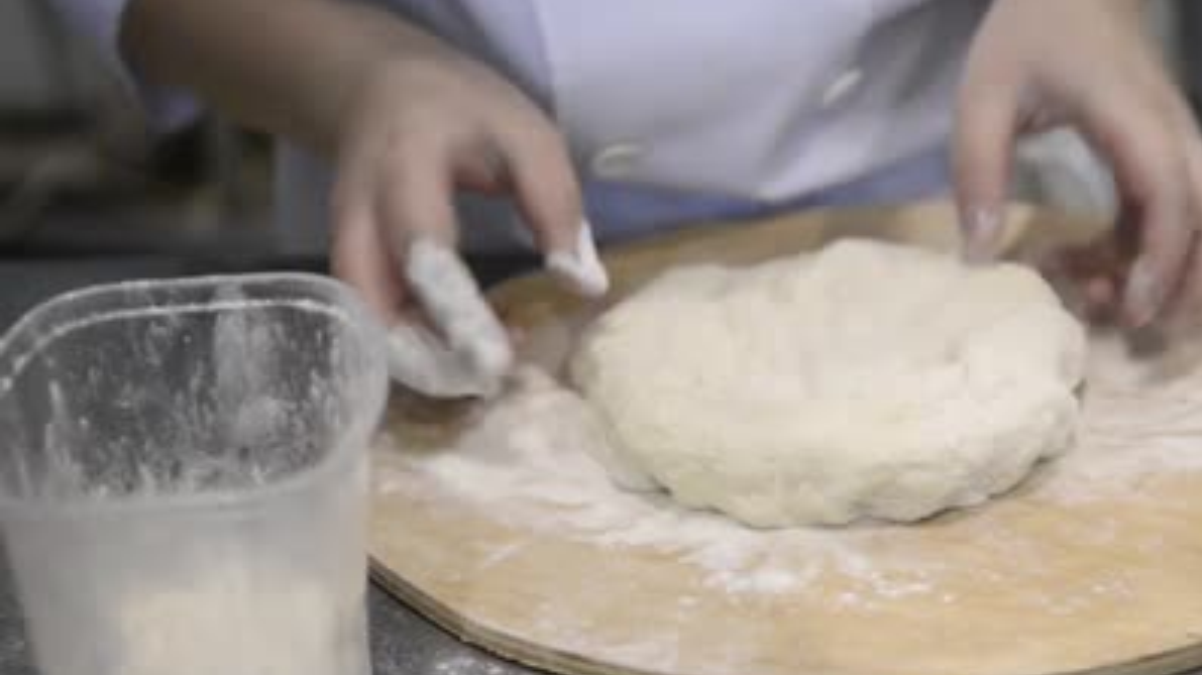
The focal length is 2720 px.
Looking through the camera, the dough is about 45.7 inches away.
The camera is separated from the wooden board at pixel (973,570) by 42.8 inches.
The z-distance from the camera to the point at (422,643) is 42.1 inches.
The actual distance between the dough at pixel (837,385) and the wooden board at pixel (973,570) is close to 4.7 inches.
